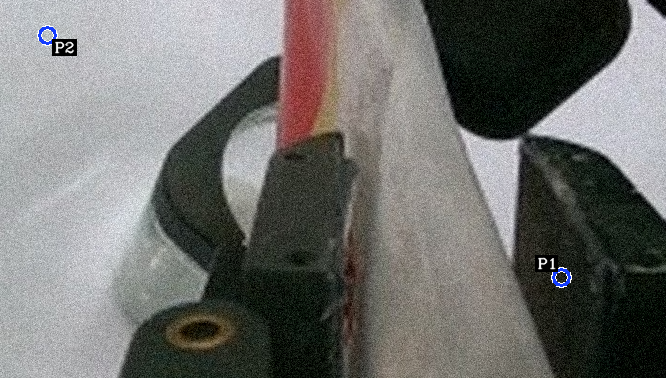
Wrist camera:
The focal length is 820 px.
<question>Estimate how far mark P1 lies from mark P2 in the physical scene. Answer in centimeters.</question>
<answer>27.3 cm</answer>
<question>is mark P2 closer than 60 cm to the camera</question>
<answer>yep</answer>
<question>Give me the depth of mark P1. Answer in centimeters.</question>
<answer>8.9 cm</answer>
